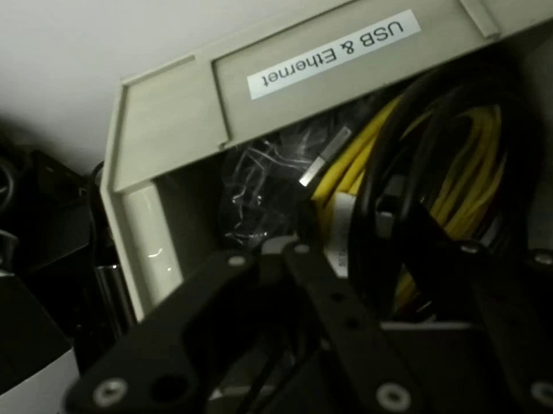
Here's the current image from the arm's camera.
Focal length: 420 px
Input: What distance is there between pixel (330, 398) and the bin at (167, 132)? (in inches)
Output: 5.9
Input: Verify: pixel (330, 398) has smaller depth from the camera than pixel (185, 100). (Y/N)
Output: Y
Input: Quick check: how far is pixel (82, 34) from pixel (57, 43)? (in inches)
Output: 0.6
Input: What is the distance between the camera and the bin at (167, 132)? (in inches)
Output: 7.6
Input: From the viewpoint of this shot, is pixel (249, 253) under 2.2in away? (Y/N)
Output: N
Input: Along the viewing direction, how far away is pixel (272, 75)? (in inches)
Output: 7.3
